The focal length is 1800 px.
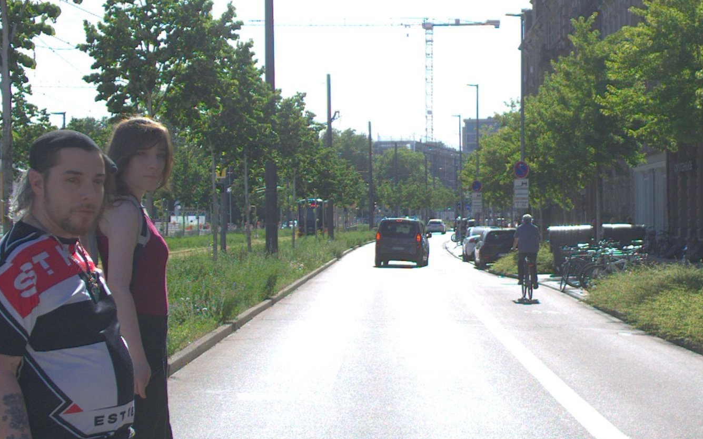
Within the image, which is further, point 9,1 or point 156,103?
point 156,103

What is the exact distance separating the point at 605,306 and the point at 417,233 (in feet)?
105

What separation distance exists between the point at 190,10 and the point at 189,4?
0.12 metres

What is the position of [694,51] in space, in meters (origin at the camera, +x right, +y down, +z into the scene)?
(6.68, -3.24, 35.00)

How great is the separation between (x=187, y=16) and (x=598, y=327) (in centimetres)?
821

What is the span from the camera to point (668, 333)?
27.4 m

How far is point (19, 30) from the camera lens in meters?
16.6

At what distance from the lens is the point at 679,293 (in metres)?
28.6

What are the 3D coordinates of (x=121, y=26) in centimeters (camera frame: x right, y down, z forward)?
(-344, -287, 2717)

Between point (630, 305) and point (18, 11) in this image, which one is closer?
point (18, 11)

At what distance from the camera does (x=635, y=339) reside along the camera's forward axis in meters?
25.9

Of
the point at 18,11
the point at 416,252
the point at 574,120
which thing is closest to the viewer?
the point at 18,11

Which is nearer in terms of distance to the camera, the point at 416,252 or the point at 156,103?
the point at 156,103

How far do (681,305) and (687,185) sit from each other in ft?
142

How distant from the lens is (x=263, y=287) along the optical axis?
31428 millimetres

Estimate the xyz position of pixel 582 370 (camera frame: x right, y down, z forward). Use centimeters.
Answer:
(255, 166, 1986)

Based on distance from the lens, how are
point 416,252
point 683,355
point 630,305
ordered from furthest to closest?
point 416,252, point 630,305, point 683,355

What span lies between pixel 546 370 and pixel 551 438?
652cm

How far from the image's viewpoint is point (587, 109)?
5564cm

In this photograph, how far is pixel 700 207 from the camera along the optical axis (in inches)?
2660

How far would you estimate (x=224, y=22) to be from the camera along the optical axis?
2657 cm

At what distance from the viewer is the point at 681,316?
26545 millimetres

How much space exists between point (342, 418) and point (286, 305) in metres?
18.2
